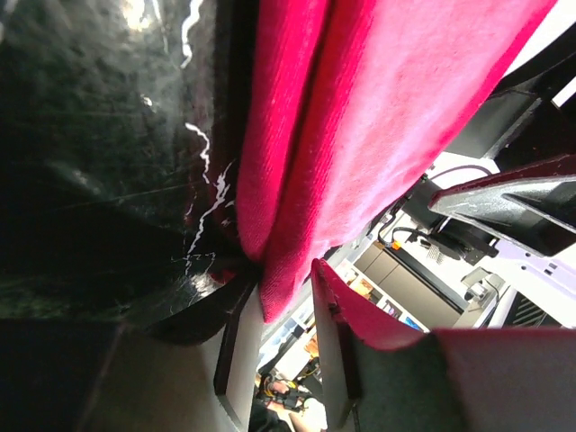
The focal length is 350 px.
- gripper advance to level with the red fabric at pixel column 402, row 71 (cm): 1.2
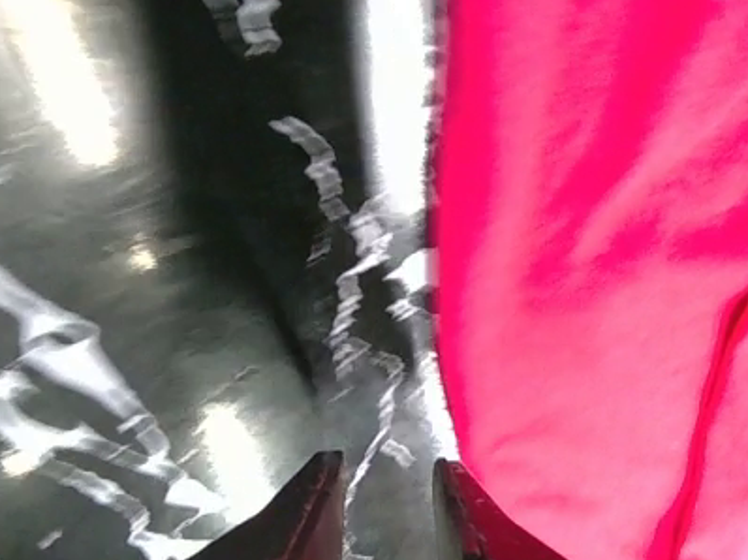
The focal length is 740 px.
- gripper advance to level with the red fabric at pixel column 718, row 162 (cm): 3.2
